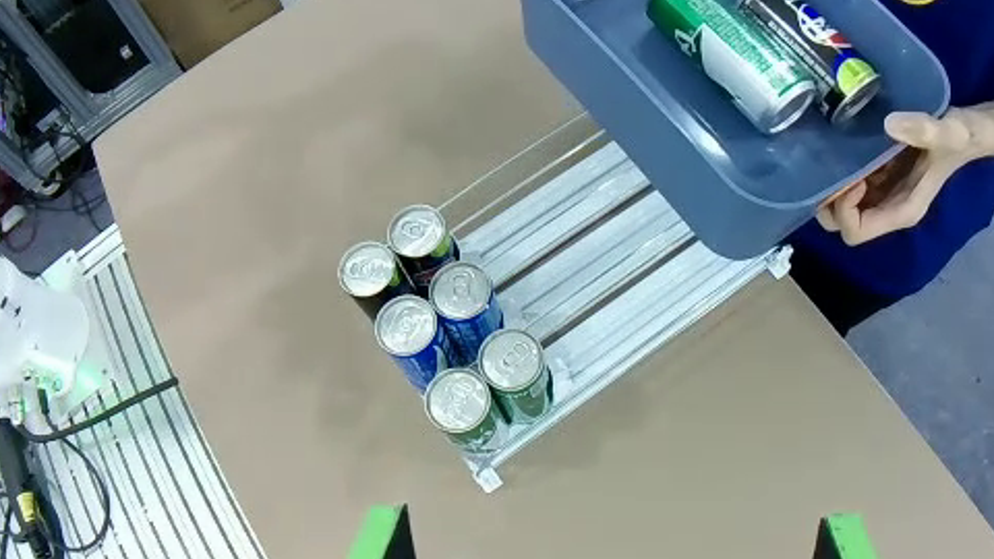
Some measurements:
If arms enter from the left and right edges of the photo and the nearer arm always does the grasp, should the right arm take the blue-grey bin at (696, 168)?
yes
To centre the blue-grey bin at (696, 168), which direction would be productive to pan, right or left?
right
